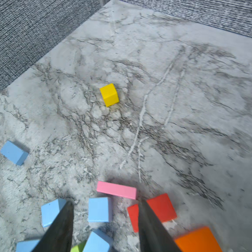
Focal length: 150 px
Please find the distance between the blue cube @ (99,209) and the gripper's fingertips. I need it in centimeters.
13.6
